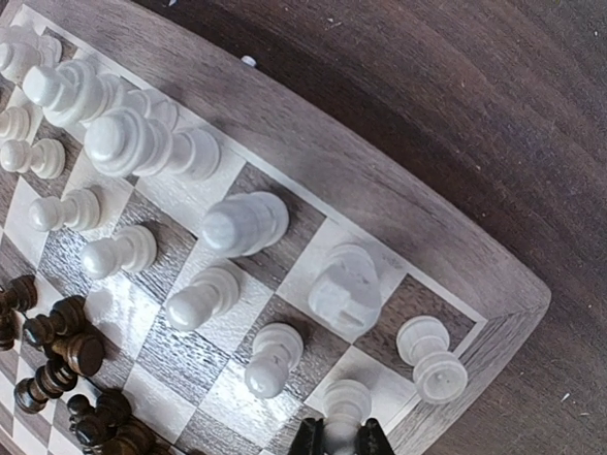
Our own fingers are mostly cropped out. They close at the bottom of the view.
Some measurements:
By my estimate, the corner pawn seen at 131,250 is 10 cm from the camera.
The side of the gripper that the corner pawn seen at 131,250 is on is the left.
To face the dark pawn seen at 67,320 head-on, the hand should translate 11 cm left and 2 cm up.
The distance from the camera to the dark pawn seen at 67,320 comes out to 11 cm.
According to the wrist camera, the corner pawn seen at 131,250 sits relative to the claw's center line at 5 cm up.
